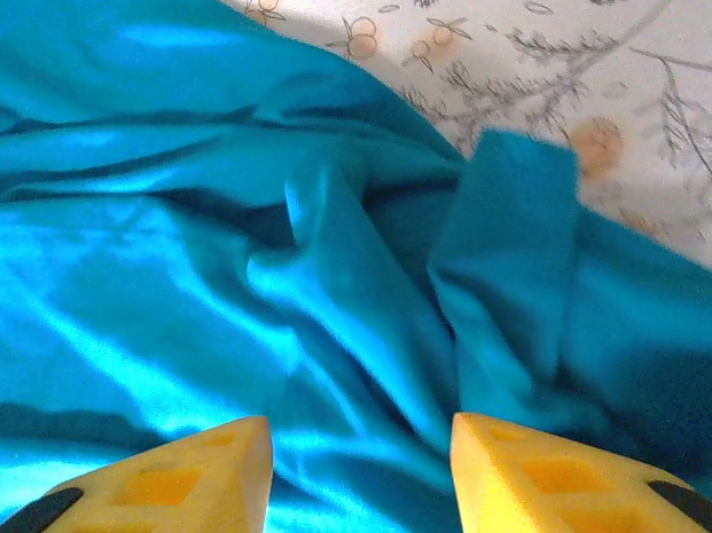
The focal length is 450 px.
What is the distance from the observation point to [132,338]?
0.609ft

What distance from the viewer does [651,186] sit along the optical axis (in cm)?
15.3

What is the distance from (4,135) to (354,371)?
0.685ft

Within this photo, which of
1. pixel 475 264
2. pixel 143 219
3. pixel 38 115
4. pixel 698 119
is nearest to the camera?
pixel 475 264

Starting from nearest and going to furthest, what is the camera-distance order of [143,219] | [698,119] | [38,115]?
[698,119]
[143,219]
[38,115]

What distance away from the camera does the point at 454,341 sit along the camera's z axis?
0.131 metres

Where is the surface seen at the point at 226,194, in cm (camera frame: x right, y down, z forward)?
(-5.0, -2.8, 17.2)

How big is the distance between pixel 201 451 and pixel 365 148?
10.4cm

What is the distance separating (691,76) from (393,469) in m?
0.158

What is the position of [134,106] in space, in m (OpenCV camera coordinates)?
(-0.096, -0.070, 0.193)

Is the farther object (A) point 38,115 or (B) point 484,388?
(A) point 38,115

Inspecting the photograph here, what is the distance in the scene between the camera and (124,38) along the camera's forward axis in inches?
7.48

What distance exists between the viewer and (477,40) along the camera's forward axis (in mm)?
160

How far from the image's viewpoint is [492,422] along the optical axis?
0.279ft

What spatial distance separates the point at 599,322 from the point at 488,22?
0.360ft

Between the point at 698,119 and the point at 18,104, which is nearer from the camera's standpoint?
the point at 698,119

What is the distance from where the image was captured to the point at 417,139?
16.4 cm

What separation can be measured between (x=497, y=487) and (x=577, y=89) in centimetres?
14.0

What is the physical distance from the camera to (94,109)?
7.79 inches

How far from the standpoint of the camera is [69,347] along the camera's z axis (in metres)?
0.217

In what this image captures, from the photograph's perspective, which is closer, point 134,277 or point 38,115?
point 134,277

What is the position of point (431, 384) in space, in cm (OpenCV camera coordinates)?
(2.2, 3.4, 12.8)

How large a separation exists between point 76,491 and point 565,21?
0.603 feet
